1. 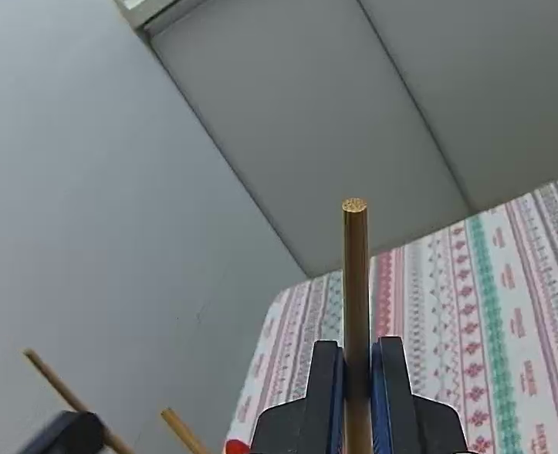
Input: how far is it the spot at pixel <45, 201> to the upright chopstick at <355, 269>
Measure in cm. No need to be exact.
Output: 69
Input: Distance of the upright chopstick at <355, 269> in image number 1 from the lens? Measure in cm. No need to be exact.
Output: 11
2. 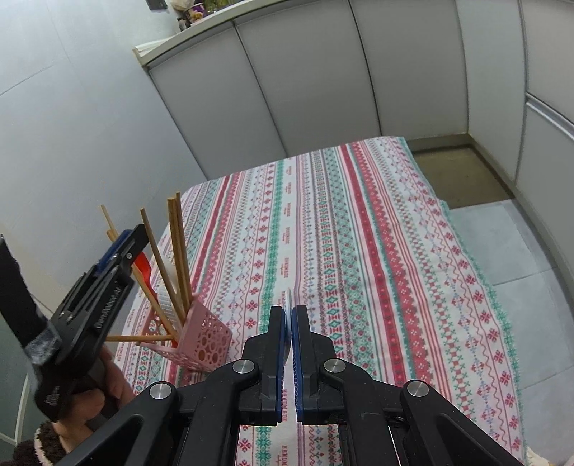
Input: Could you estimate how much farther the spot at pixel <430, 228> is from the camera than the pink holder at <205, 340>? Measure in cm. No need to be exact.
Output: 8
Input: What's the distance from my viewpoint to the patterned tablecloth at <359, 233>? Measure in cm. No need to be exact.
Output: 41
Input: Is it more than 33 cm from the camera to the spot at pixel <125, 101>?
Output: yep
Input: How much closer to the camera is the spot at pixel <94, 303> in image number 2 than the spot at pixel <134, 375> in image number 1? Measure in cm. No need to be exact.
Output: 61
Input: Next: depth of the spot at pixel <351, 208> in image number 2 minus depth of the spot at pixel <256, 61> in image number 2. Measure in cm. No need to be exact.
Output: -32
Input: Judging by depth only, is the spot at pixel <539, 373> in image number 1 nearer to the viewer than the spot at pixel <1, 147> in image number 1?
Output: yep
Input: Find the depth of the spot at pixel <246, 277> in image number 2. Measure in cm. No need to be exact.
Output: 42
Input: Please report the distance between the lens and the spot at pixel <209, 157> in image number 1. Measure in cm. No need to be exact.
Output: 109
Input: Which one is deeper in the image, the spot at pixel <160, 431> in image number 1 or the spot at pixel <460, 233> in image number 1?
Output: spot at pixel <160, 431> in image number 1
